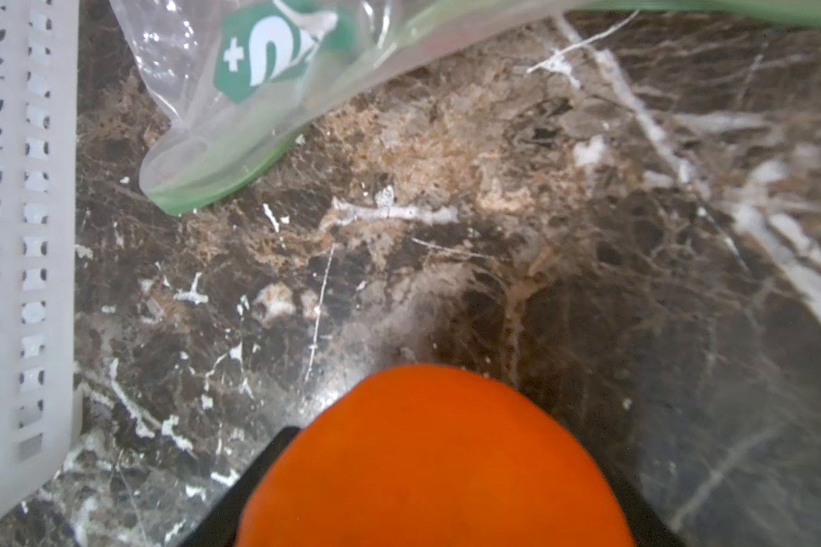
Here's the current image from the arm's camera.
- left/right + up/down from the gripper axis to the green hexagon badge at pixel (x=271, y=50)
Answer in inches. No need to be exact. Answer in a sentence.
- Aligning the claw with the green hexagon badge at pixel (x=271, y=50) in the gripper's frame takes 2 inches left and 3 inches up.
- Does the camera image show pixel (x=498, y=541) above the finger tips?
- No.
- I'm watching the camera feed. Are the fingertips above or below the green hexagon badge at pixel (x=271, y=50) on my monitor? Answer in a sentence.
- The fingertips appear below the green hexagon badge at pixel (x=271, y=50) in the photo.
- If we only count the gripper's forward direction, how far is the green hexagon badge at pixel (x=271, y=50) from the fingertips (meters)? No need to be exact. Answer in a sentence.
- The green hexagon badge at pixel (x=271, y=50) lies ahead of the gripper tips, along the gripper axis, by 0.07 meters.
